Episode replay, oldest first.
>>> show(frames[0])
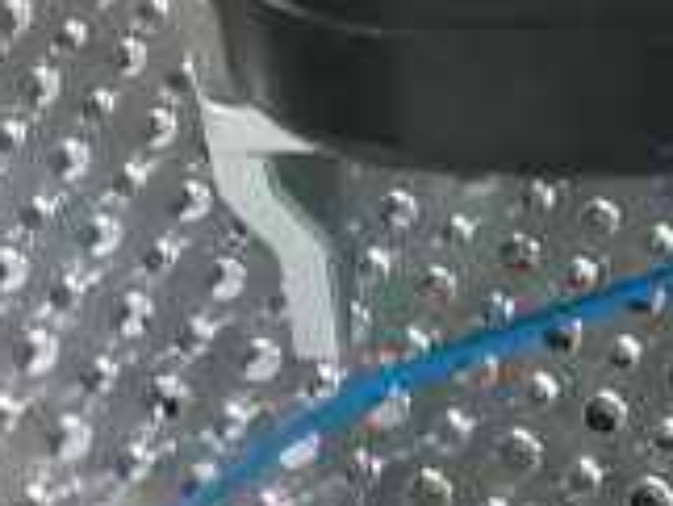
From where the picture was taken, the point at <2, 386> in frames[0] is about 266 millimetres away.
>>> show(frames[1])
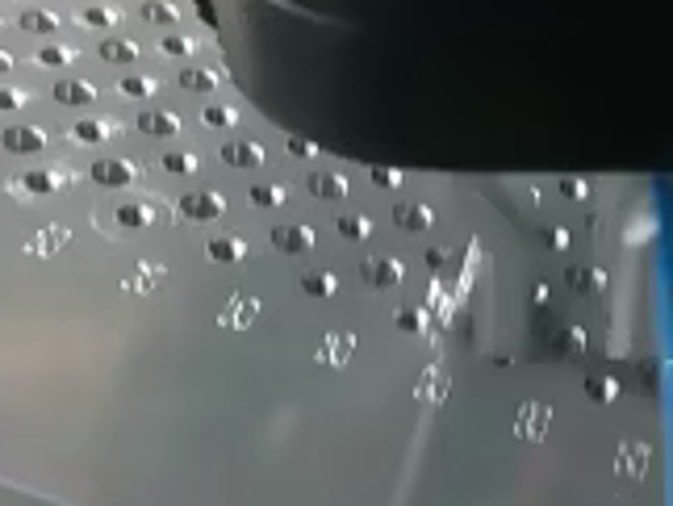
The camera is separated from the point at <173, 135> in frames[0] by 289 millimetres.
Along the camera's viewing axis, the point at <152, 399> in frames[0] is 265 millimetres out.
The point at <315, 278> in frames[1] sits 257 millimetres from the camera.
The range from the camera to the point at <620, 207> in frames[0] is 276 millimetres.
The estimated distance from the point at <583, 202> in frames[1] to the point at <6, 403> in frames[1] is 135 millimetres.
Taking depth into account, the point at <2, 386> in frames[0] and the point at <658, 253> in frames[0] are 140 millimetres apart.
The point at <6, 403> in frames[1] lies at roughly 223 millimetres from the camera.
